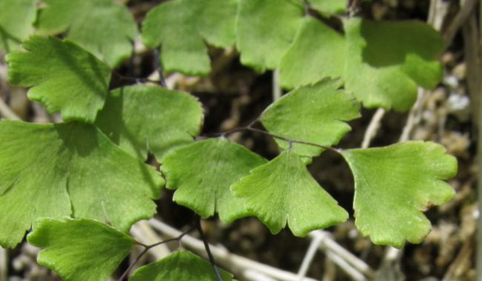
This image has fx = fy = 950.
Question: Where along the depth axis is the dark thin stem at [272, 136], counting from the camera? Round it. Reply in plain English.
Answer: The depth of the dark thin stem at [272, 136] is 12 centimeters.

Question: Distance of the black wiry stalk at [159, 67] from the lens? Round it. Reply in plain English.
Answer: In this image, the depth of the black wiry stalk at [159, 67] is roughly 12 centimeters.

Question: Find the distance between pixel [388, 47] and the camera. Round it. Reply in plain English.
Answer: From where the picture was taken, pixel [388, 47] is about 12 centimeters away.

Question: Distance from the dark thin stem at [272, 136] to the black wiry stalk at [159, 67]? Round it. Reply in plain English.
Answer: In the real scene, the black wiry stalk at [159, 67] and the dark thin stem at [272, 136] are separated by 2 centimeters, point to point.

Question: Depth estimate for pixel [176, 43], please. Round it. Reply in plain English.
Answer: The distance from the camera to pixel [176, 43] is 12 centimeters.

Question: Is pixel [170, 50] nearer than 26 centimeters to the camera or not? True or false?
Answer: True

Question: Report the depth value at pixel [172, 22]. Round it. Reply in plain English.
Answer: From where the picture was taken, pixel [172, 22] is about 12 centimeters away.

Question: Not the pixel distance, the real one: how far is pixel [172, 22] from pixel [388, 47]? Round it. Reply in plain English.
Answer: Pixel [172, 22] and pixel [388, 47] sit about 3 centimeters from each other.

